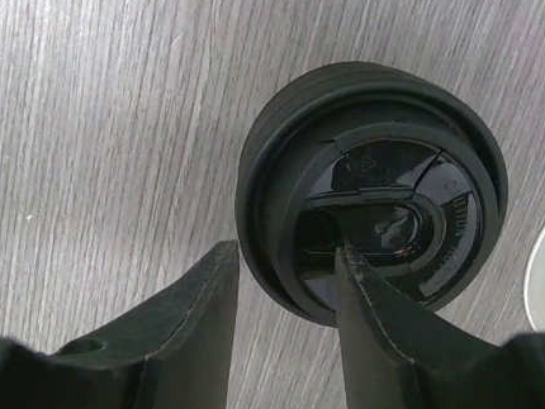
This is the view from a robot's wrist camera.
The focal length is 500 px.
Question: So which is further, the surface at x=501, y=303 or the surface at x=280, y=56? Answer in a sentence.
Answer: That's the surface at x=501, y=303.

Question: So which is further, the surface at x=298, y=388 or the surface at x=492, y=204? Answer in a sentence.
Answer: That's the surface at x=298, y=388.

Question: So which is further, the surface at x=489, y=146 or the surface at x=517, y=305? Answer in a sentence.
Answer: That's the surface at x=517, y=305.

Question: What is the distance between the surface at x=517, y=305 and the surface at x=517, y=171, measured point to point? Answer in a sentence.
Answer: I'd say 70 mm.

Question: Give me the range from the camera to the surface at x=517, y=171. Tell me briefly.
Answer: Approximately 213 mm.

